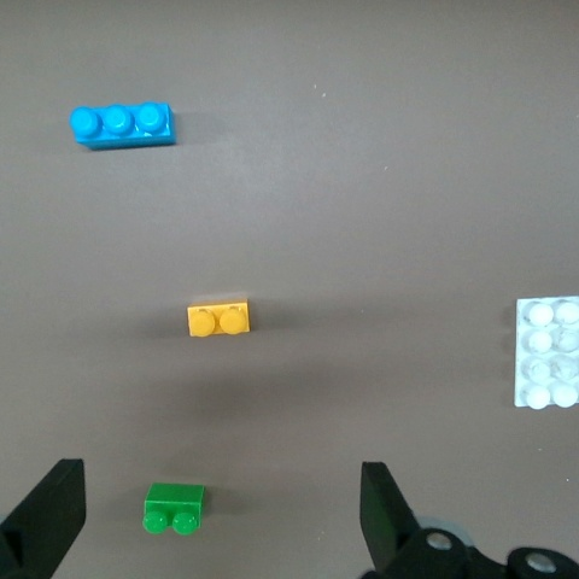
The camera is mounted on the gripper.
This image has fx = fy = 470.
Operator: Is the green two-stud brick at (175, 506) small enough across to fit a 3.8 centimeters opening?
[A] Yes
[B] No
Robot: [B]
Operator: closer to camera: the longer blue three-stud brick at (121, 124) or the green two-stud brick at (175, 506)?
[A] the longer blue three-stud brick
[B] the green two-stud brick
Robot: [A]
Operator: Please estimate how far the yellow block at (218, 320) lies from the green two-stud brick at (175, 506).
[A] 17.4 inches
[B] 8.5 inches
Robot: [B]
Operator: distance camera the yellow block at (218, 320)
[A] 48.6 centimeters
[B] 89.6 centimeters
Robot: [A]
